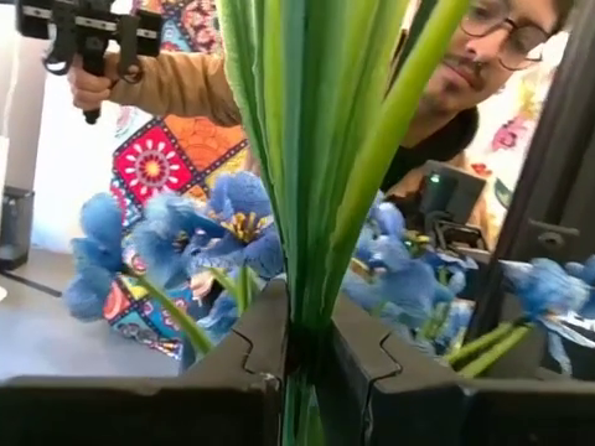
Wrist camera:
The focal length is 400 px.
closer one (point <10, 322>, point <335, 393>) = point <335, 393>
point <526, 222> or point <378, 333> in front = point <378, 333>
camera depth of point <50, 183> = 317.6 centimetres
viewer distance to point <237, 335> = 7.1 centimetres
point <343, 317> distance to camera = 8.1 centimetres
